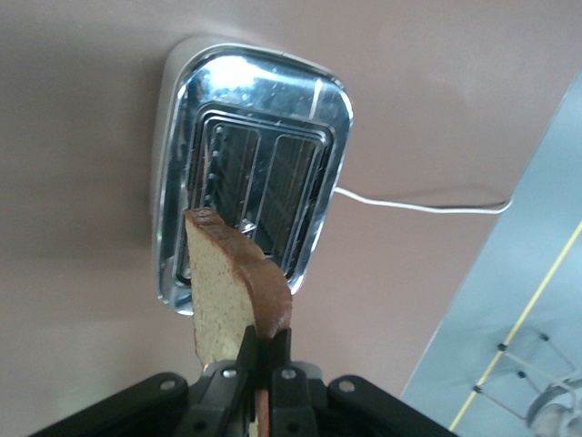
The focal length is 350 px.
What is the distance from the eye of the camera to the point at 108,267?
48.2 centimetres

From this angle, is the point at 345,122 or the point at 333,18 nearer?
the point at 345,122

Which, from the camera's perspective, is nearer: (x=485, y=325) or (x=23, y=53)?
(x=23, y=53)

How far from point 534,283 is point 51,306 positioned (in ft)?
9.351

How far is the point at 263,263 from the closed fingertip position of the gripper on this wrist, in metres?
0.039

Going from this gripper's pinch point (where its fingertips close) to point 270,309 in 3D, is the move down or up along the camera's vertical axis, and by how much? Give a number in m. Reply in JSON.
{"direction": "up", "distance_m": 0.021}

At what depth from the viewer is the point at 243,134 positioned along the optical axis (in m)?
0.283

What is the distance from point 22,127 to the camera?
374mm

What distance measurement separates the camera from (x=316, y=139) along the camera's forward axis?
0.301 metres

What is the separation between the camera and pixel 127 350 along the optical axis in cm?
55.9

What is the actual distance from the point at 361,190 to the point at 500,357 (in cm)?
291.5

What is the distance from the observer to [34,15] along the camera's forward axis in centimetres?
33.7

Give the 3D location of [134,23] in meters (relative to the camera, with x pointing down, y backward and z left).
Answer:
(-0.207, -0.366, 0.167)

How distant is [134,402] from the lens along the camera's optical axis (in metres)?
0.102

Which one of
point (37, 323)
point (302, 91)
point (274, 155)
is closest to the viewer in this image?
point (302, 91)

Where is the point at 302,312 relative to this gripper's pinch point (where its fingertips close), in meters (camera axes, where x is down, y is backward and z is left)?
(0.114, -0.495, -0.028)

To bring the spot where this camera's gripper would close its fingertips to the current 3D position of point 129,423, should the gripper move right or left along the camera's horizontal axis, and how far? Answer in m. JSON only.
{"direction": "left", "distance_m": 0.034}

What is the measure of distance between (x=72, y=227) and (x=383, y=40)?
472 millimetres

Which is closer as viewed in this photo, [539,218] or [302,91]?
[302,91]

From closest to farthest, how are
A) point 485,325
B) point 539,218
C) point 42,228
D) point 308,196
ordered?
point 308,196 < point 42,228 < point 539,218 < point 485,325

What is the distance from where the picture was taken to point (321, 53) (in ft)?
1.470

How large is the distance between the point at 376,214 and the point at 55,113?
476 mm

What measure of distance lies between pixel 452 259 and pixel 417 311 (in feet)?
0.465

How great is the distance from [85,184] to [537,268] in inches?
108.93

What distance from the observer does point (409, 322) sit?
0.794 meters

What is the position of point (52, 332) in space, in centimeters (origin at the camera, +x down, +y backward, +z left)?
(16.1, -49.8, 34.4)

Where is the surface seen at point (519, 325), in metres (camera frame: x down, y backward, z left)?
(0.806, -2.664, -1.730)
